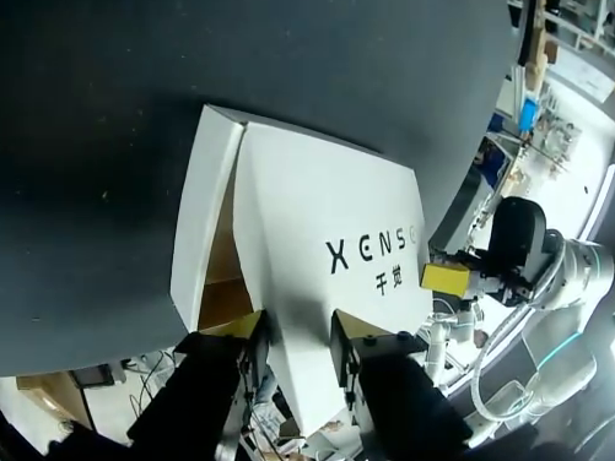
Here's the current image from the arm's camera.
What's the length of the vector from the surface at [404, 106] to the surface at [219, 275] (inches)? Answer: 9.3
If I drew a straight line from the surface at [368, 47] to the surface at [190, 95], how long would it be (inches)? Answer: 5.4
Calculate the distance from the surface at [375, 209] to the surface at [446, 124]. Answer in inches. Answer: 10.3
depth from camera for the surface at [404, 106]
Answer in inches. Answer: 9.0
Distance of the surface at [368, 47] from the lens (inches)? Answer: 6.1
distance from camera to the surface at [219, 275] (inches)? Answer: 7.6
